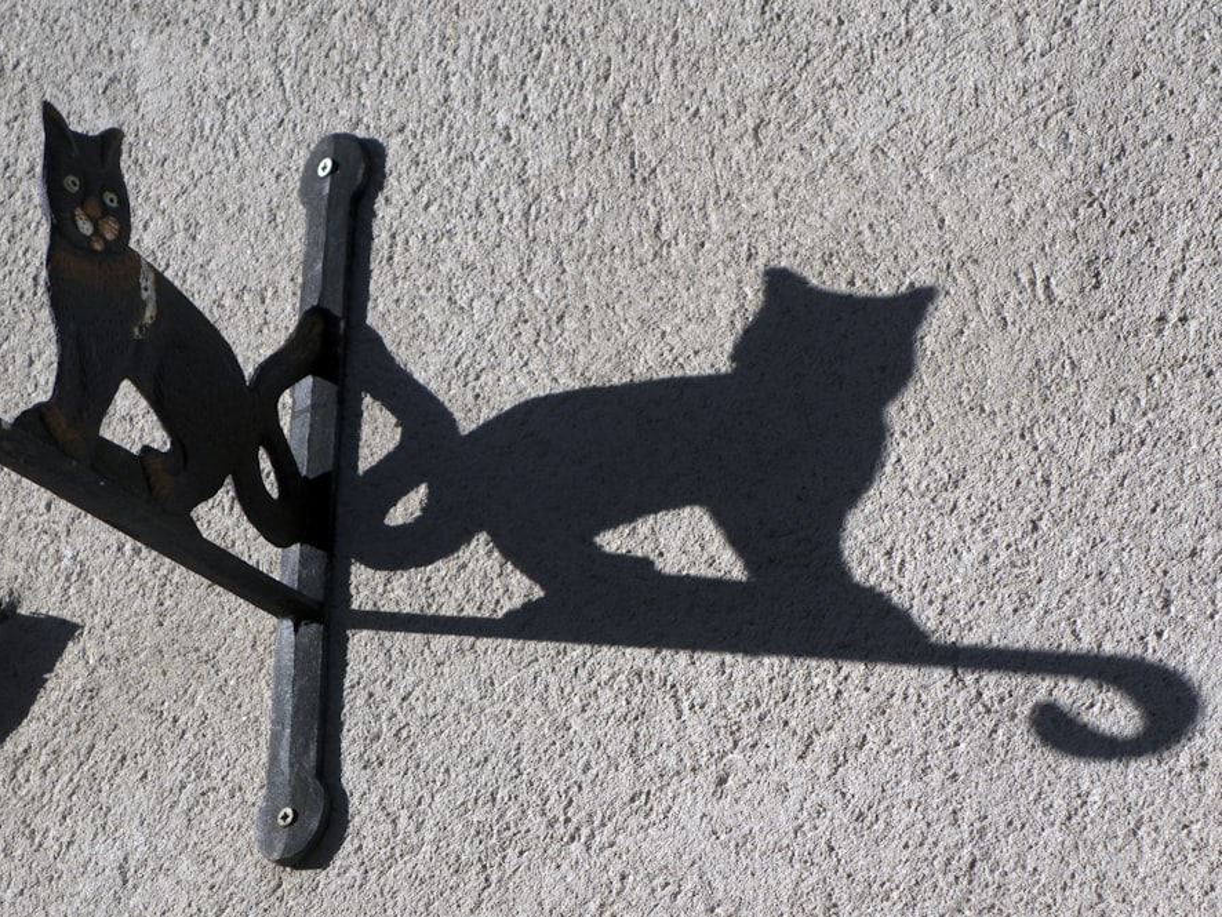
Could you estimate how far the vertical mounting bar @ (311, 564) is from the camera (cm)? Answer: 85.5 centimetres.
Looking at the picture, what's the actual width of the vertical mounting bar @ (311, 564) (cm)? Answer: 1.8 centimetres.
Longest visible extent of the vertical mounting bar @ (311, 564) (cm)? Answer: 25.0 centimetres.
